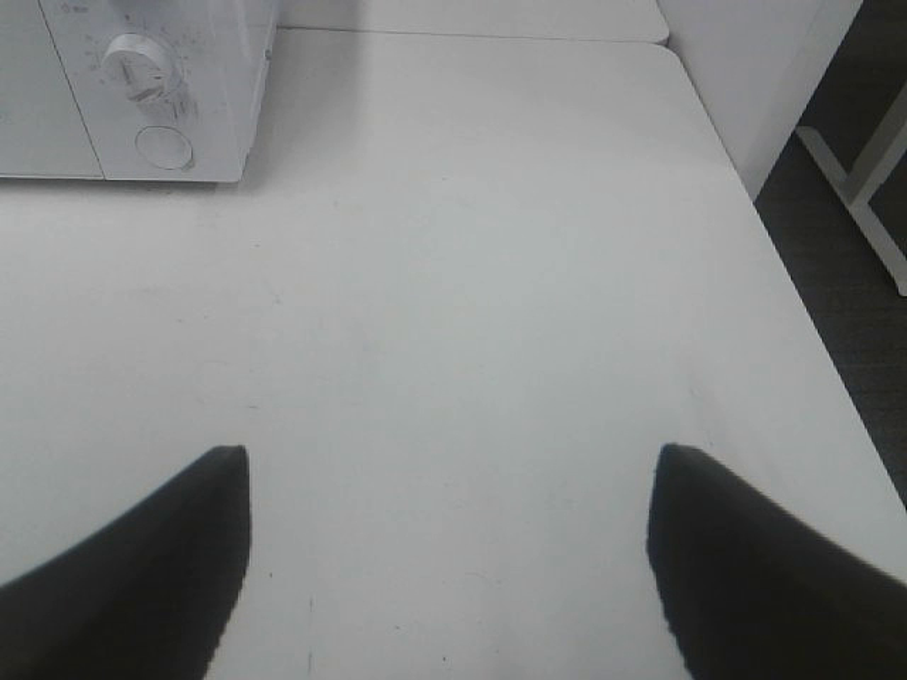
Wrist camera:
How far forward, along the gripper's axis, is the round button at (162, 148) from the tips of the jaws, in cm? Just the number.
38.8
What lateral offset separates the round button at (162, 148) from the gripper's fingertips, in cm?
18.7 left
